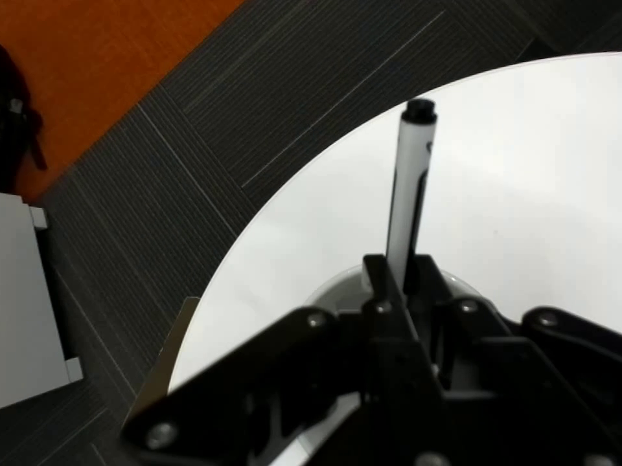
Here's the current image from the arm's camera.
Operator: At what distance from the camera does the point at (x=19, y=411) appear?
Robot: 116.4 centimetres.
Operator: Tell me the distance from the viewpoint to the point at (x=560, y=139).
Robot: The camera is 30.5 centimetres from the point at (x=560, y=139).
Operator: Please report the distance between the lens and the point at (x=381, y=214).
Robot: 32.6 centimetres, roughly.
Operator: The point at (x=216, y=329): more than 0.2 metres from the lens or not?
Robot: yes
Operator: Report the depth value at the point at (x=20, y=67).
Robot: Roughly 125.9 centimetres from the viewpoint.
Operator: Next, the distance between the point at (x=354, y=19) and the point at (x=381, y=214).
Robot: roughly 85.4 centimetres
